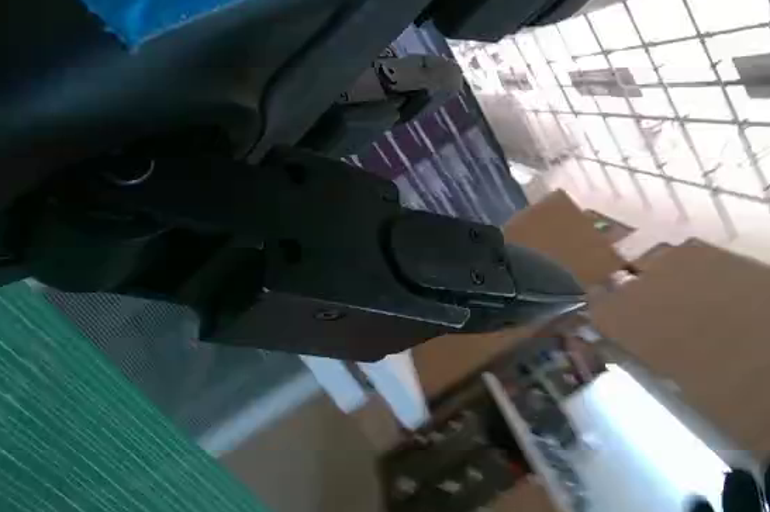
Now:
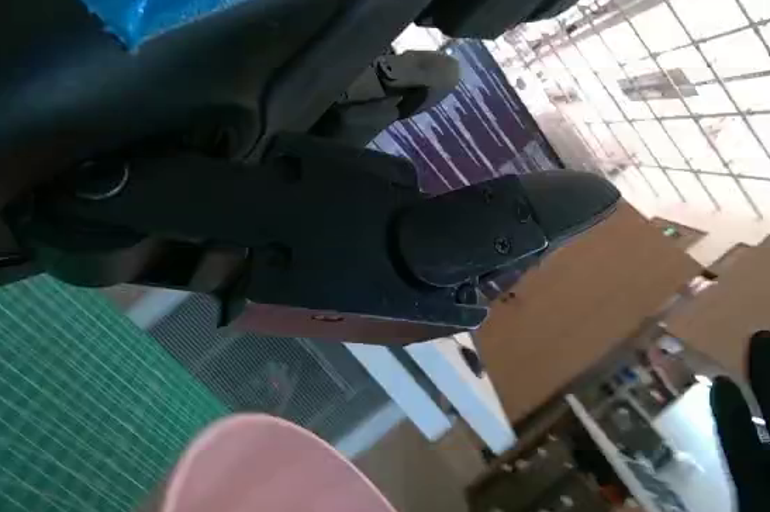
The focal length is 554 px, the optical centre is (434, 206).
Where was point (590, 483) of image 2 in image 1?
[498, 458]
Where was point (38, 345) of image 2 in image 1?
out of view
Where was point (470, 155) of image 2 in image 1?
[413, 135]
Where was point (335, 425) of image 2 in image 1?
[249, 389]
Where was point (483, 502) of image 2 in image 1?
[394, 470]
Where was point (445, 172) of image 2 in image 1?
[385, 148]
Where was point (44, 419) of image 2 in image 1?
out of view
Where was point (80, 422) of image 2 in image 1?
out of view
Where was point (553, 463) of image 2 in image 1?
[465, 437]
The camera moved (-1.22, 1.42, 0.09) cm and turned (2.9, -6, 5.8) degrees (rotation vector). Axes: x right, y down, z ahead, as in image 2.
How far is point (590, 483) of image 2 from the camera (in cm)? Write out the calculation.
Same point in image 1: (498, 458)
Lens distortion: small
With the camera's turn undone = (498, 458) rotated by (-2.9, 6, -5.8) degrees = (588, 487)
Disparity in y = 487 - 483 = 4 px, too small to triangulate
Estimated depth ~ 237.4 cm
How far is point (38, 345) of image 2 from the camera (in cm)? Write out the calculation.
Same point in image 1: out of view, so can't triangulate
Estimated depth ~ 28.1 cm
